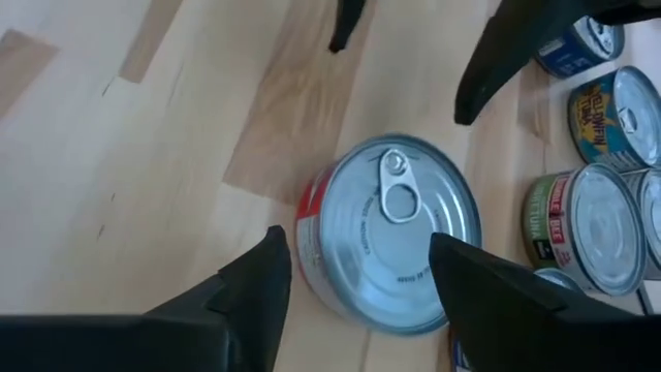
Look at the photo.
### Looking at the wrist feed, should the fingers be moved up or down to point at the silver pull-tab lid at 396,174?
Up.

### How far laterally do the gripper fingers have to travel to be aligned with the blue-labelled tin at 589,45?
Right 180 mm.

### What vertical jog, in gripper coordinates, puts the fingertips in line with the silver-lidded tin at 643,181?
Down 28 mm.

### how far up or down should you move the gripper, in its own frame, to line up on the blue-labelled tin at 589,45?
Up 68 mm.

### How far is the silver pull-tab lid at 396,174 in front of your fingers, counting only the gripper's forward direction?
41 mm.

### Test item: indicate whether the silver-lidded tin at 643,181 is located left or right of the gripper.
Right.

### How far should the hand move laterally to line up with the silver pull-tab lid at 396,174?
Right 15 mm.

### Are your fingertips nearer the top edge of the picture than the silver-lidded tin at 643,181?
No.

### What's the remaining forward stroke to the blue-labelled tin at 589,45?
175 mm.

